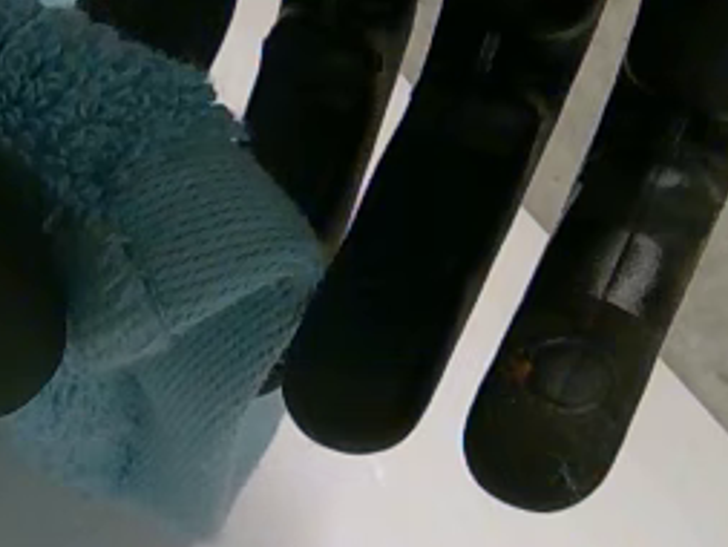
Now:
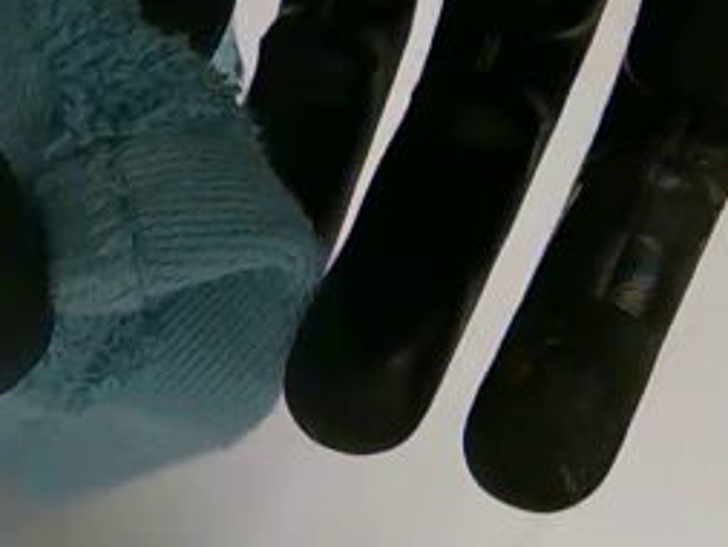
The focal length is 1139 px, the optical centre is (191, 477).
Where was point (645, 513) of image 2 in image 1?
out of view
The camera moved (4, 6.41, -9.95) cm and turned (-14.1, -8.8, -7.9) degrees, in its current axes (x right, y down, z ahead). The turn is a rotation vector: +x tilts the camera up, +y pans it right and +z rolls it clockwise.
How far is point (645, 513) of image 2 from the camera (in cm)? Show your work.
Match in image 1: out of view, so can't triangulate
Estimated depth ~ 42.0 cm
